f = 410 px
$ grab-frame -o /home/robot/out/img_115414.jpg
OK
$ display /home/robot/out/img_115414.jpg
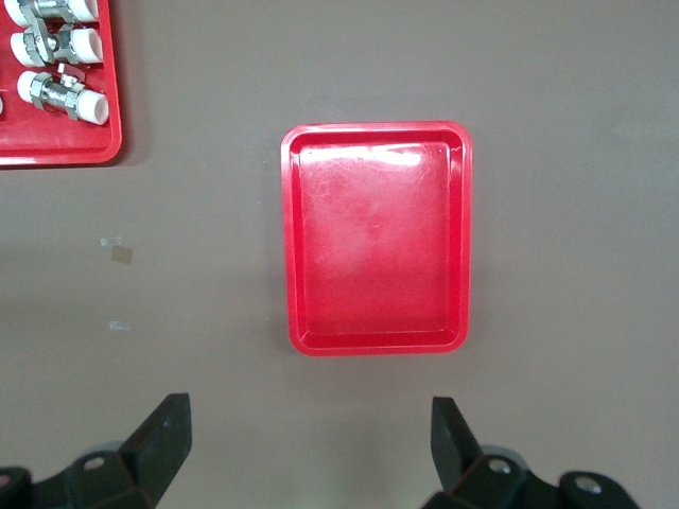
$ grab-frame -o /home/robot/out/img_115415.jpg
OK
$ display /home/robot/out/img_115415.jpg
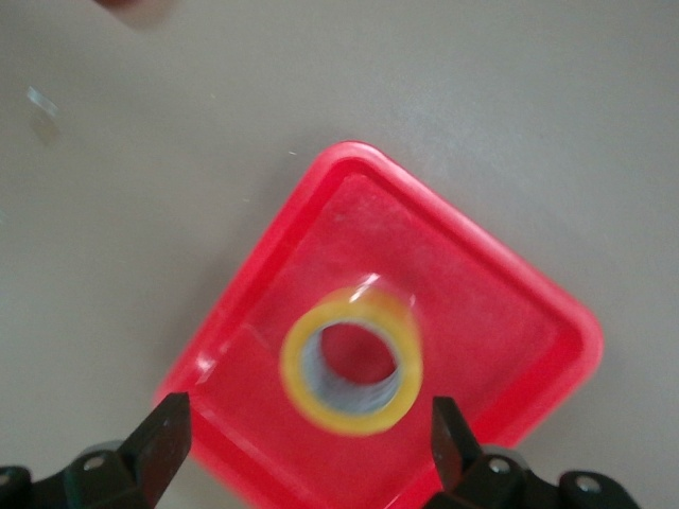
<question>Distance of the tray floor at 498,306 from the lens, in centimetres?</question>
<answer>33.7 centimeters</answer>
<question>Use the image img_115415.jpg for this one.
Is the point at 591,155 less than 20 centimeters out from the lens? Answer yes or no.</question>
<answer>no</answer>
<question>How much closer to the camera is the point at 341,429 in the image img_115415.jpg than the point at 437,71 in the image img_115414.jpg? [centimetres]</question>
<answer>24.4 centimeters</answer>
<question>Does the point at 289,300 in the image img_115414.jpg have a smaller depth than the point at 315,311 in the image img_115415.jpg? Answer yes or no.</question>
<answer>no</answer>
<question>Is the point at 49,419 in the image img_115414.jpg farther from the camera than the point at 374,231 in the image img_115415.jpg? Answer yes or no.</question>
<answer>yes</answer>
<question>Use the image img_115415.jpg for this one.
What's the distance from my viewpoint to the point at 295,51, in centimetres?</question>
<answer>34.0 centimeters</answer>
